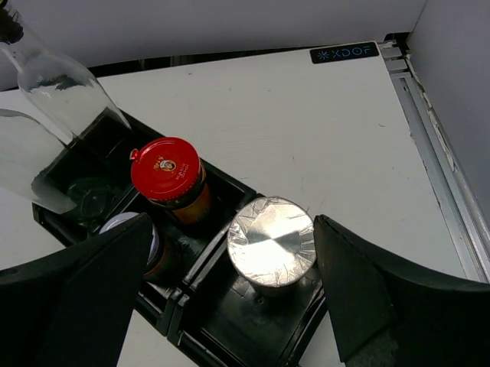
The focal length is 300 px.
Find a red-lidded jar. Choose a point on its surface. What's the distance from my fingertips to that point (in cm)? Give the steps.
Where the fingertips would meet: at (232, 221), depth ≈ 14.9 cm
Red-lidded jar: at (167, 168), depth ≈ 27.9 cm
Ahead = object depth - fingertip depth = 27.9 - 14.9 = 13.0 cm
Right of the fingertips ≈ -6.6 cm
Down from the fingertips ≈ -3.5 cm
Distance = √(ahead² + right² + down²) = √(13.0² + (-6.6)² + (-3.5)²) = 15.0 cm
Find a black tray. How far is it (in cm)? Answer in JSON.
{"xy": [211, 313], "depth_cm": 35.0}
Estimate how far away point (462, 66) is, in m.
0.41
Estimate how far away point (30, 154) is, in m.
0.26
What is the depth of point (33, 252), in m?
0.41
